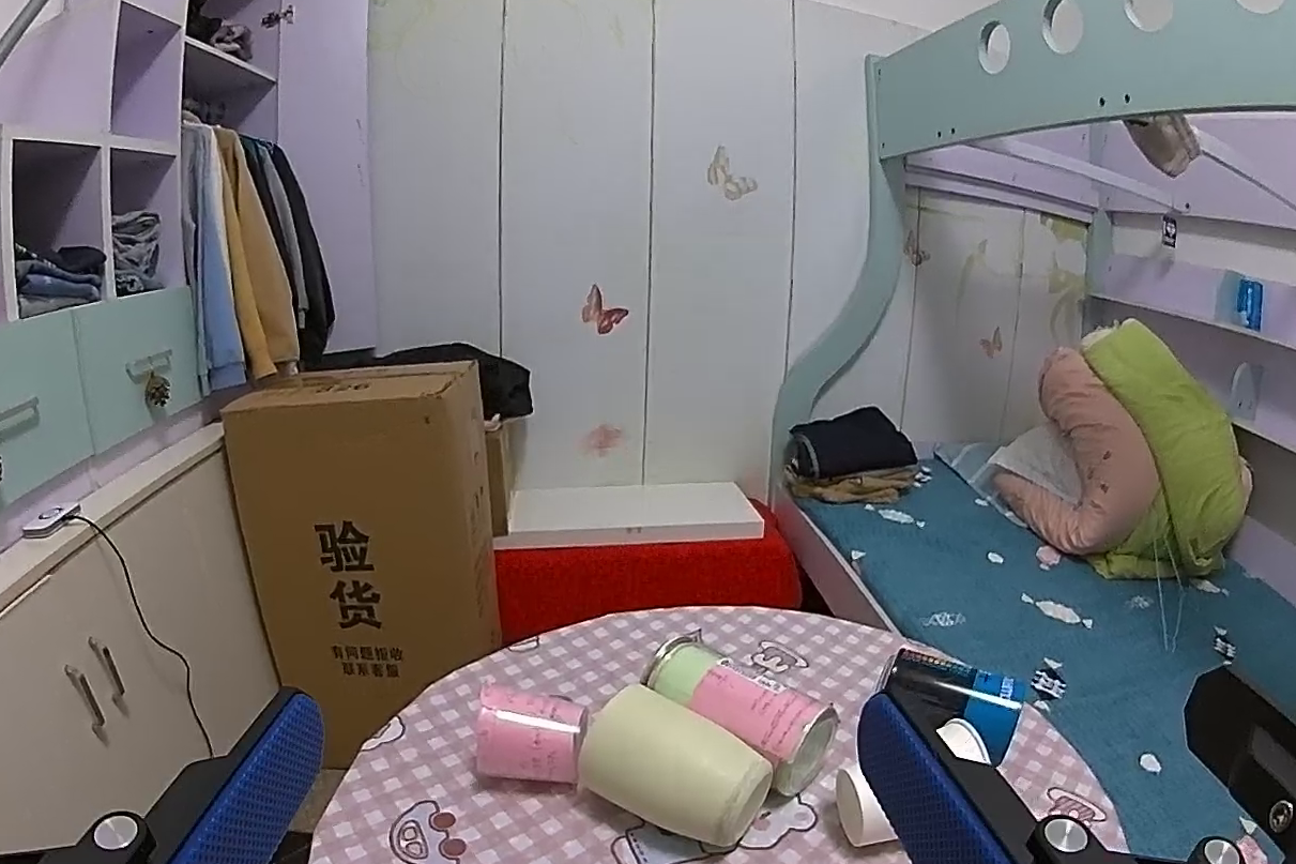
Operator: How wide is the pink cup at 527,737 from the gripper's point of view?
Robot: 2.7 inches.
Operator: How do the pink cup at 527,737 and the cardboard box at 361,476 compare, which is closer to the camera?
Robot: The pink cup.
